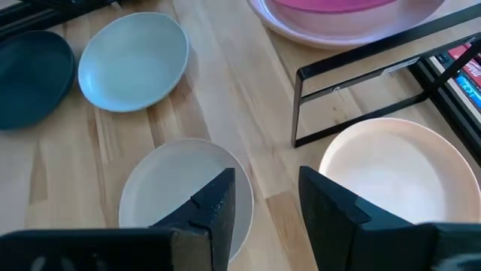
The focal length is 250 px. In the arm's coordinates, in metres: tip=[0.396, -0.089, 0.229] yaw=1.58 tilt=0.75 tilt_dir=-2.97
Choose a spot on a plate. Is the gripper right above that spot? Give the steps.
Plate: pixel (389, 159)
Going straight down, the gripper lands at: (279, 214)
Error right in the picture: about 0.152 m
Error up in the picture: about 0.071 m
Picture right, in the arm's axes = (cos(yaw), sin(yaw)) = (cos(1.58), sin(1.58)) = (-0.009, 1.000)
Picture up, in the arm's axes = (-sin(yaw), cos(yaw)) = (-1.000, -0.009)
Move = error right * picture right + error up * picture up = 0.152 * (-0.009, 1.000) + 0.071 * (-1.000, -0.009) = (-0.072, 0.151) m
New position = tip + move = (0.396, -0.089) + (-0.072, 0.151) = (0.324, 0.062) m
Length of the move = sqrt((-0.072)^2 + 0.151^2) = 0.167 m
Lined up (within 0.02 m)? 0.167 >= 0.02, so no
